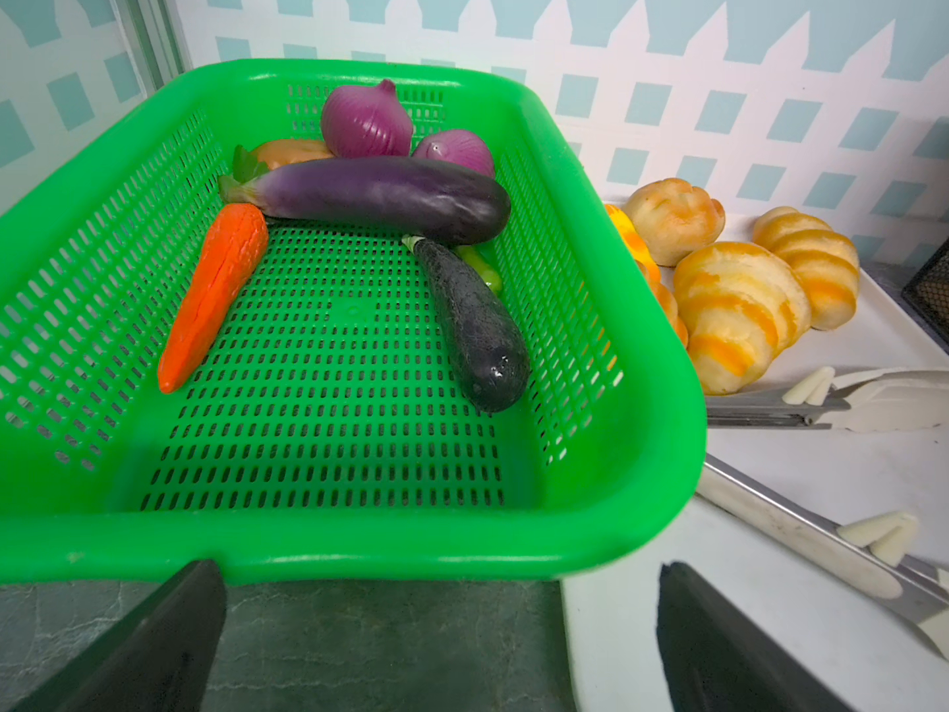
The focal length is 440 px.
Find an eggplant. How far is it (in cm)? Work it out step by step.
Location: (435, 200)
Opposite edges: (262, 174), (509, 213)
Span in pixels = √((509 - 262)² + (213 - 174)²) = 250 px
Real span ≈ 17.5 cm
Depth = focal length · real span / span in pixels = 440 · 17.5 / 250 = 30.8 cm
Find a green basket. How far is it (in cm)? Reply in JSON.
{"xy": [4, 458], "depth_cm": 15.8}
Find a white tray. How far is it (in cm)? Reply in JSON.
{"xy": [865, 469], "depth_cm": 23.6}
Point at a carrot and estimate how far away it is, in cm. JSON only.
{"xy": [237, 238], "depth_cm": 29.6}
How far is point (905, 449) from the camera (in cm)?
24.6
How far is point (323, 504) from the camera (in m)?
0.205
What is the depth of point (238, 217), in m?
0.304
